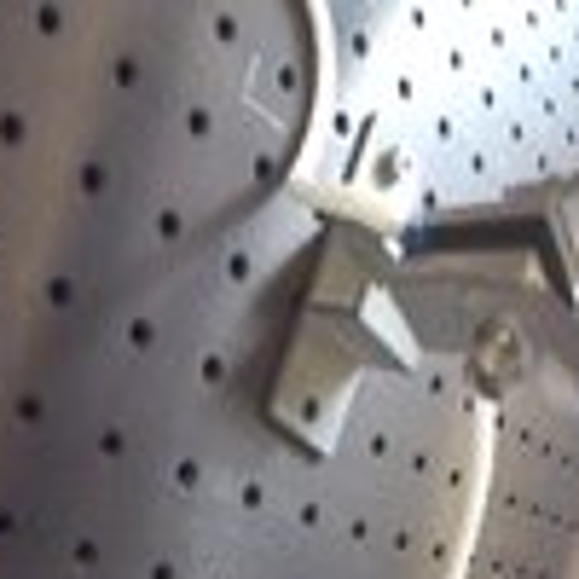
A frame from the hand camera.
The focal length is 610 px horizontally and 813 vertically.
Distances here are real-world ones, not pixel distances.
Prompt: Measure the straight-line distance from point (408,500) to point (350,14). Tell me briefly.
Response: Straight-line distance, point (408,500) to point (350,14): 13.9 cm.

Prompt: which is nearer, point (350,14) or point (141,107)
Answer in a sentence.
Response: Point (350,14) and point (141,107) differ in depth, and the closer of them is point (141,107).

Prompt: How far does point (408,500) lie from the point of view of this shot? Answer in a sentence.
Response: In camera coordinates, point (408,500) has a depth of 22.9 cm.

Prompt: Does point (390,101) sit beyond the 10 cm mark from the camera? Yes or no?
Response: yes

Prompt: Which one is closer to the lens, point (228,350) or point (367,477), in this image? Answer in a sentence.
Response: Of point (367,477) and point (228,350), the one nearer the lens is point (228,350).

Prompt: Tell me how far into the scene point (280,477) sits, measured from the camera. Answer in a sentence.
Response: Point (280,477) has a depth from the camera of 19.3 cm.

